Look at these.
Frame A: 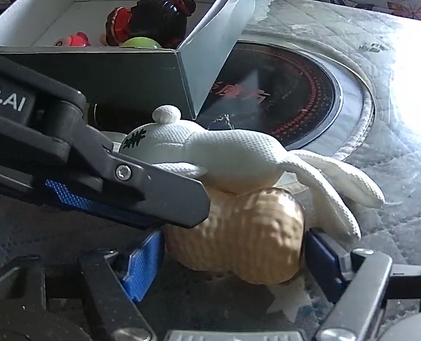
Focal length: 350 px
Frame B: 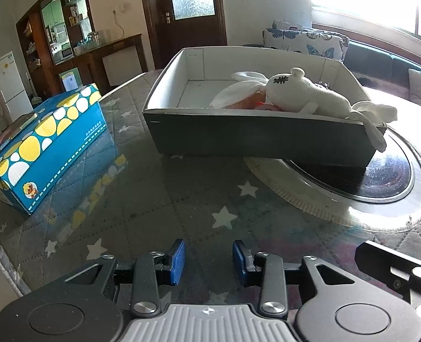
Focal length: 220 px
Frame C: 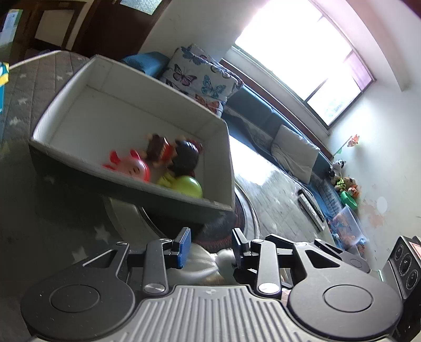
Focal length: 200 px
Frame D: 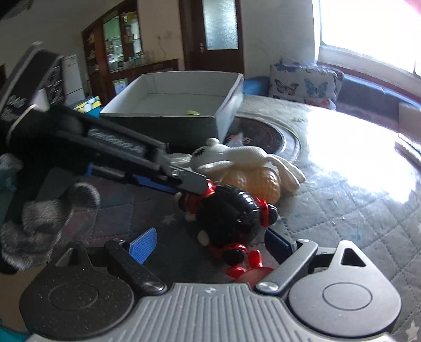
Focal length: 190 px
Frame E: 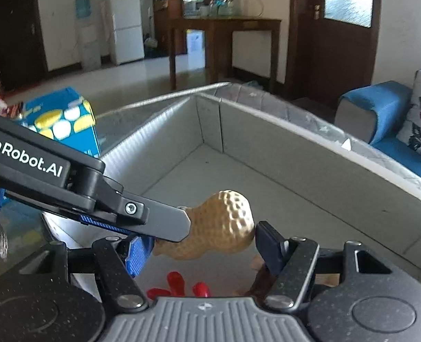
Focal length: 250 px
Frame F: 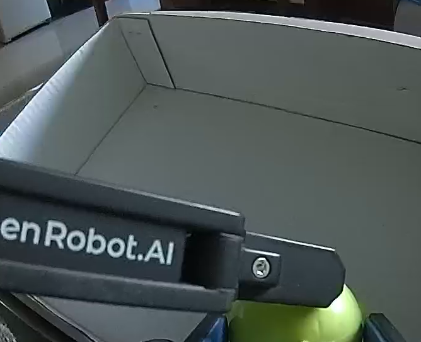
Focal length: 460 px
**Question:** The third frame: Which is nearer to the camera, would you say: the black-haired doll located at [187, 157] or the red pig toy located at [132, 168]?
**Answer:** the red pig toy

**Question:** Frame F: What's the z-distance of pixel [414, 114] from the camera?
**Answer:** approx. 24.1 cm

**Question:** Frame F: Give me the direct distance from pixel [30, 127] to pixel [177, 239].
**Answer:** approx. 23.5 cm

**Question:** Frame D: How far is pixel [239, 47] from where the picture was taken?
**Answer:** approx. 179.9 cm

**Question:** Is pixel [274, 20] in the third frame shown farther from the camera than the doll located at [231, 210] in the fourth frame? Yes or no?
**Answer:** yes

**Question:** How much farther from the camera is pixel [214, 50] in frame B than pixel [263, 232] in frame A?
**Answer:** 19.7 cm

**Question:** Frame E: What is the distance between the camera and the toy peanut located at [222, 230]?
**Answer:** approx. 12.8 cm

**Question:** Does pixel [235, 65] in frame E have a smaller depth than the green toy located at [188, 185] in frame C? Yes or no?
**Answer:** no

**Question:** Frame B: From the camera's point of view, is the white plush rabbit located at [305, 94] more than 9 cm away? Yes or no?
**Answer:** yes

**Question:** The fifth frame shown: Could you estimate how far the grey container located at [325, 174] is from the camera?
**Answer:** approx. 18.5 cm

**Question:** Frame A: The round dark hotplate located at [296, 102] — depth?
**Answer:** approx. 30.2 cm

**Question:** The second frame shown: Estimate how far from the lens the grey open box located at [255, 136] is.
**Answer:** approx. 22.5 cm

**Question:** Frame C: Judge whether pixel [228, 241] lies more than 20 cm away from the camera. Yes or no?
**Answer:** yes

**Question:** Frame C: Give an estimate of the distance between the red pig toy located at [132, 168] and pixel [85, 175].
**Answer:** approx. 6.1 cm

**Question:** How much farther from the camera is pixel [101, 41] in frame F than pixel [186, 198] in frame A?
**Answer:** 17.4 cm

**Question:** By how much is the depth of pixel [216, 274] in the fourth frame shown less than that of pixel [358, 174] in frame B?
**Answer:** 5.8 cm

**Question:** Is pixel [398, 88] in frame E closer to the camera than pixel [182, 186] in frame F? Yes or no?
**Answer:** no

